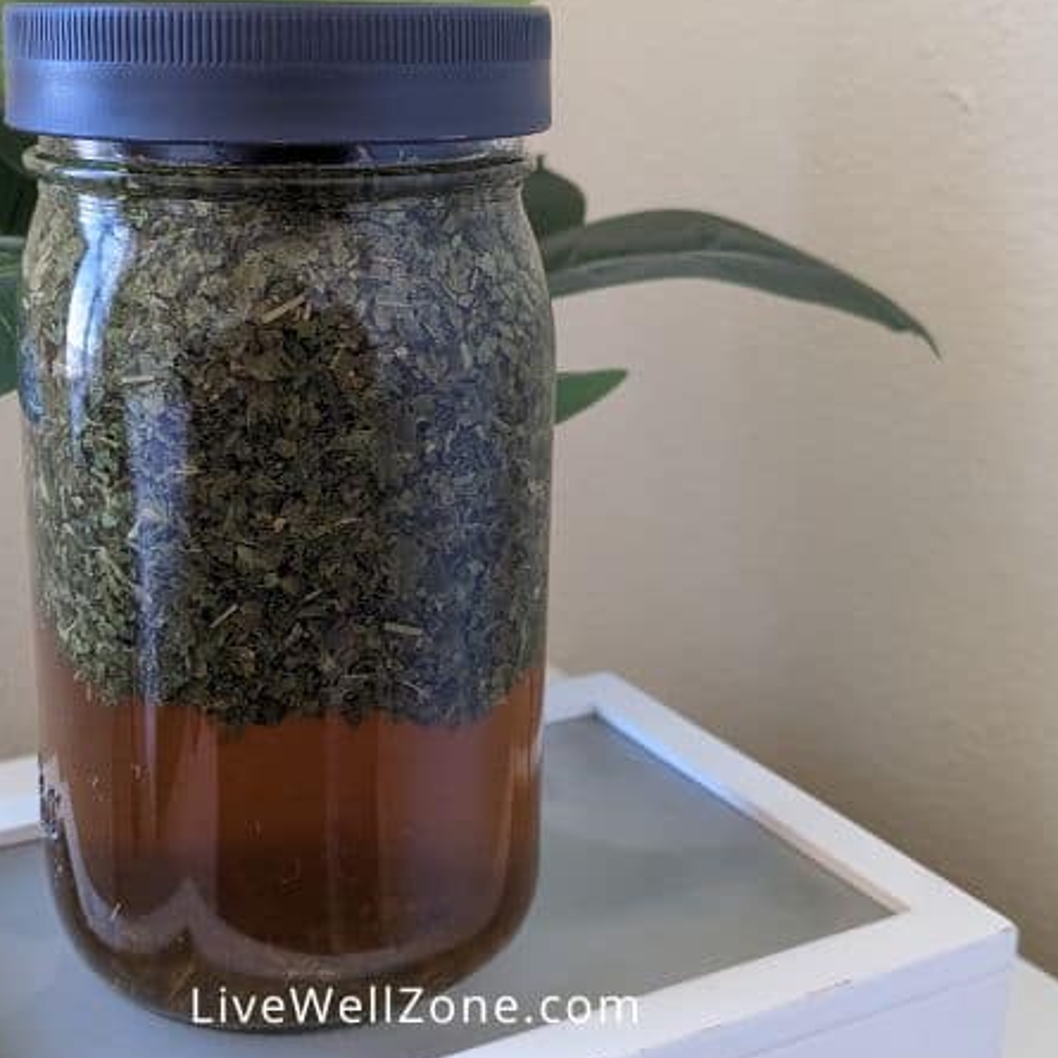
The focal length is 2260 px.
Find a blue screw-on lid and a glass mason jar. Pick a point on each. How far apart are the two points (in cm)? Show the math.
Blue screw-on lid: pixel (276, 70), depth ~ 36.3 cm
Glass mason jar: pixel (286, 488), depth ~ 38.0 cm
Difference in the image plane ~ 6.7 cm
Depth difference = 38.0 - 36.3 = 1.7 cm
Straight-line distance = sqrt(difference in the image plane**2 + depth difference**2) = sqrt(6.7**2 + 1.7**2) = 6.9 cm
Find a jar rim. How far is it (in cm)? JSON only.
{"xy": [272, 165], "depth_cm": 37.7}
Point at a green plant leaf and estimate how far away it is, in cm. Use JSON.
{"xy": [709, 257], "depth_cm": 50.2}
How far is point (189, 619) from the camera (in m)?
0.389
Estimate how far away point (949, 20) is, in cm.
56.0
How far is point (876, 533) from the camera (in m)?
0.624
